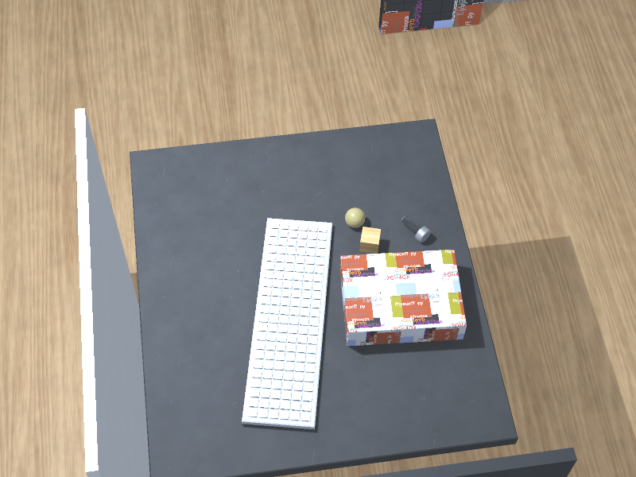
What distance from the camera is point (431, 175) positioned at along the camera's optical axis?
7.177 ft

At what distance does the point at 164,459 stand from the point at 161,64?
1.675 meters

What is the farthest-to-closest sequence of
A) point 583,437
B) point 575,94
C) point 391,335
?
point 575,94
point 583,437
point 391,335

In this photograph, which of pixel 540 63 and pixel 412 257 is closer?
pixel 412 257

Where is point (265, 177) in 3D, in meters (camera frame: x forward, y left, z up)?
(2.180, 0.109, 0.125)

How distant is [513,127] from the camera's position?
3.125 meters

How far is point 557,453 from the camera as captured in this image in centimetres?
159.5

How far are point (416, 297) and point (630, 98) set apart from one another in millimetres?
1533

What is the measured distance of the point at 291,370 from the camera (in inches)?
76.05

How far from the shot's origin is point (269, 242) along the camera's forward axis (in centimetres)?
207.6

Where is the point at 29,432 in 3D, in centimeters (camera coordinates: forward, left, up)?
(260.1, 70.9, -47.5)

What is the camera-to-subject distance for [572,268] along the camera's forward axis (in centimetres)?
286.9

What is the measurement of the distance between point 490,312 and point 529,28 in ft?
3.405

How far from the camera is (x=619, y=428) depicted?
103.27 inches

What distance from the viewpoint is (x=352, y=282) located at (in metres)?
1.984

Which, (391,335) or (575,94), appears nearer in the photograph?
(391,335)

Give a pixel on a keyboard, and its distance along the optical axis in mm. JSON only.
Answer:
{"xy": [288, 325], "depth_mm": 1982}

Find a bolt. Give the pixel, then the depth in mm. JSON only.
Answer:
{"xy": [416, 229], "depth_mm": 2091}

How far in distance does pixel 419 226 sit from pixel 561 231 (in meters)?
0.960
